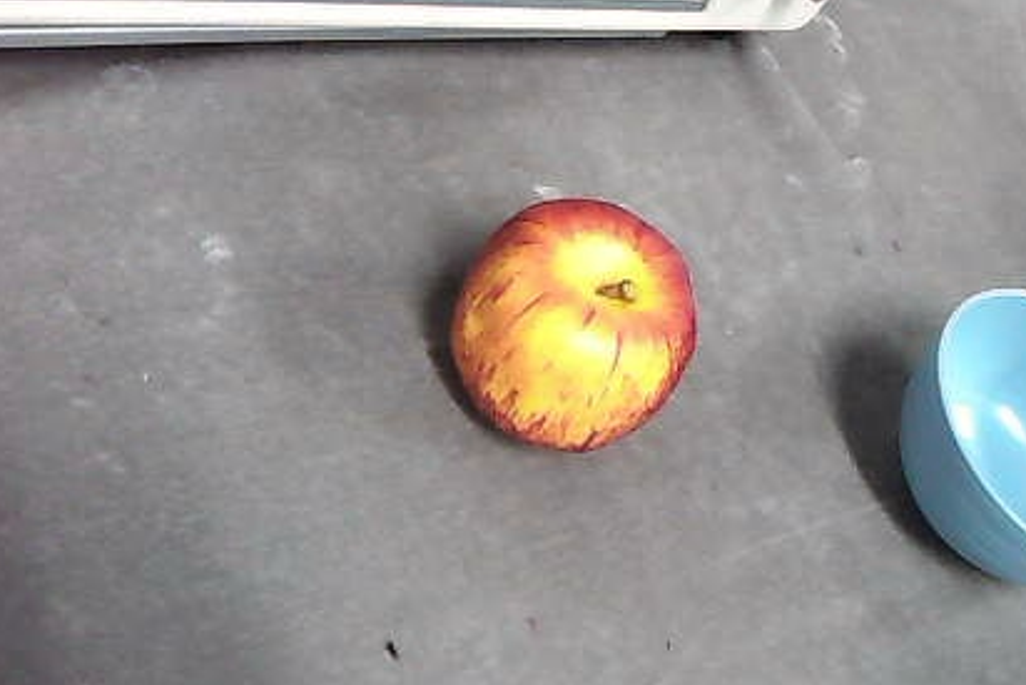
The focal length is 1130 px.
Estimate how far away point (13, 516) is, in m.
0.289
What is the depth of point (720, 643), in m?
0.373
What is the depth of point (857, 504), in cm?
43.2
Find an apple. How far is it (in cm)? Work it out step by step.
Position in the image: (576, 307)
Edge pixels: (518, 437), (630, 212)
Size in the image = √((630 - 518)² + (437 - 212)²) = 251 px
True size ≈ 7.8 cm
Distance from the camera = focal length × true size / size in the image = 1130 × 7.8 / 251 = 35.1 cm
